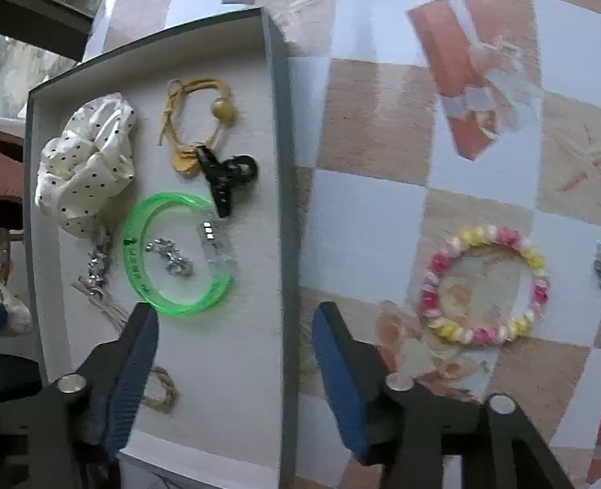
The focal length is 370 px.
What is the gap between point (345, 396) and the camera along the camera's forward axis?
89 mm

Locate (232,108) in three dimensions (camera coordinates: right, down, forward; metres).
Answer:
(-0.039, -0.080, 0.203)

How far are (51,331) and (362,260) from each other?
252 mm

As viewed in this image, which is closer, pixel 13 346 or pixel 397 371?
pixel 397 371

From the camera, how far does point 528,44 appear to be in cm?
16.0

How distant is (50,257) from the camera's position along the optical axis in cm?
25.2

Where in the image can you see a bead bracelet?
[483, 287]

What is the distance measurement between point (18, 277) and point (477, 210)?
704 mm

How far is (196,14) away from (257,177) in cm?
13.0

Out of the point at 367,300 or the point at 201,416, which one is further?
the point at 201,416

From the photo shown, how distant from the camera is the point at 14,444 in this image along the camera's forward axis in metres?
0.056

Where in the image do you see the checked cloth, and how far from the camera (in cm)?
(411, 110), 18.5 cm

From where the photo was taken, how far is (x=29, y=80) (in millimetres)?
1562

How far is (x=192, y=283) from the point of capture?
0.224m

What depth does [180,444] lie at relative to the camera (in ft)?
0.789

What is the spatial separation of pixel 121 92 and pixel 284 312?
19.4cm

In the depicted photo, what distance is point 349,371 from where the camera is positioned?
90mm

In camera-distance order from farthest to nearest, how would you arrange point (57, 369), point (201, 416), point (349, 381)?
point (57, 369) > point (201, 416) > point (349, 381)

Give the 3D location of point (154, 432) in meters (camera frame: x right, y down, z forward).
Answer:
(-0.107, 0.151, 0.246)
